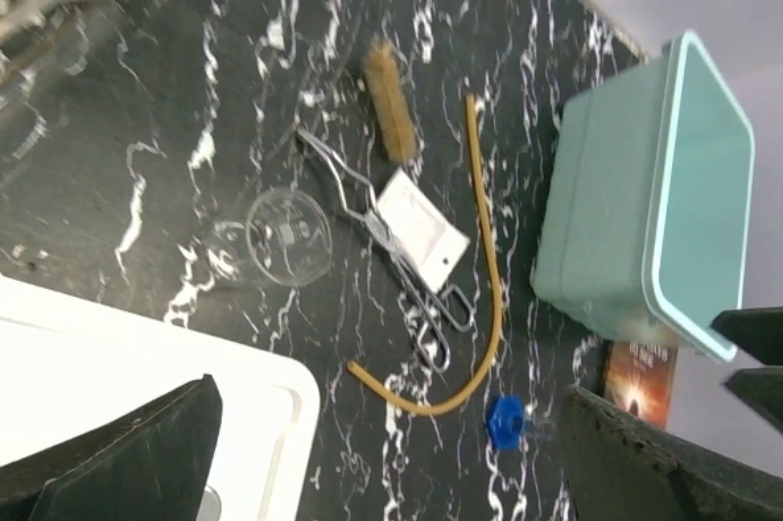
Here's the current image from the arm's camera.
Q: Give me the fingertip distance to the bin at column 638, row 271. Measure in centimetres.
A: 41.0 centimetres.
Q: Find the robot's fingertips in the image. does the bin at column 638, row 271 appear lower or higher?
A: Higher.
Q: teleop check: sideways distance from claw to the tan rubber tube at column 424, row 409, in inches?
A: 1.2 inches to the right.
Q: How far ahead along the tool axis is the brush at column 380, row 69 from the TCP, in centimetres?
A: 35.7 centimetres.
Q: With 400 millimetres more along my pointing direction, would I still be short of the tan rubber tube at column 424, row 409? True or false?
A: False.
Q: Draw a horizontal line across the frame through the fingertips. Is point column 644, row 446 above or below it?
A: Below.
